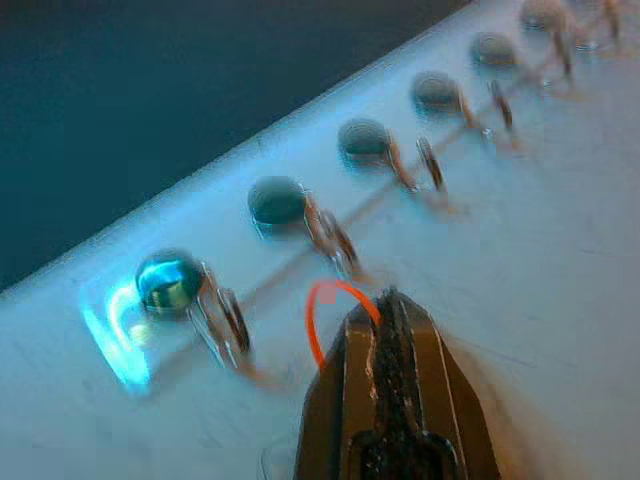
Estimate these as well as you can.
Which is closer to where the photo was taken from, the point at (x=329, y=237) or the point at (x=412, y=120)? The point at (x=329, y=237)
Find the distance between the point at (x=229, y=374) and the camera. 4.7 inches
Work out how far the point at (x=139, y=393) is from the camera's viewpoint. 4.6 inches
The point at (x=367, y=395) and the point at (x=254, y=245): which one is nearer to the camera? The point at (x=367, y=395)
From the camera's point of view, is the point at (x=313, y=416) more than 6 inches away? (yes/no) No
